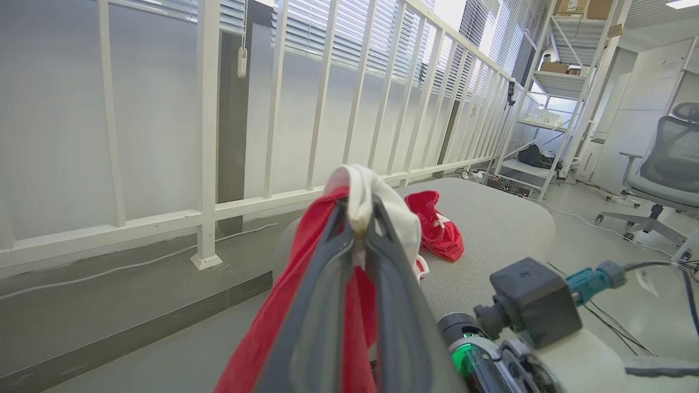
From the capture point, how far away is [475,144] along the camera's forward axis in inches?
105.86

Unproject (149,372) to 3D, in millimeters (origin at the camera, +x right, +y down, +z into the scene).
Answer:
(-436, 406, 559)

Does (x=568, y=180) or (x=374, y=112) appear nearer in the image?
(x=374, y=112)

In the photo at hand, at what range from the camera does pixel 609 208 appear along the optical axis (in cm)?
276.7

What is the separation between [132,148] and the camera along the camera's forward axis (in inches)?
30.67

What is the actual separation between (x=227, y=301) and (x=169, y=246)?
29.9cm

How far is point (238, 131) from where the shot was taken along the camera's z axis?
37.17 inches

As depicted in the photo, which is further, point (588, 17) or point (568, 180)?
point (568, 180)

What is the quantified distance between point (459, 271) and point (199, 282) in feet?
2.244

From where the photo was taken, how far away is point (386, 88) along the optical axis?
4.100 ft

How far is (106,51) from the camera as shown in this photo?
19.32 inches

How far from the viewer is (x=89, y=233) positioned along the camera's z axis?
0.570m

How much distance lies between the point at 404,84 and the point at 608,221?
2414 mm

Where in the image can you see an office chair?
(677, 147)

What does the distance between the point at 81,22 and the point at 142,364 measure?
826mm

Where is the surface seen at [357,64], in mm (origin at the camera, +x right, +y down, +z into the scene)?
(41, -532, 1129)

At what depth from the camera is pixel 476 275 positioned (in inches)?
21.17

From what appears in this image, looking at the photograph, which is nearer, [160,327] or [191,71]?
[160,327]
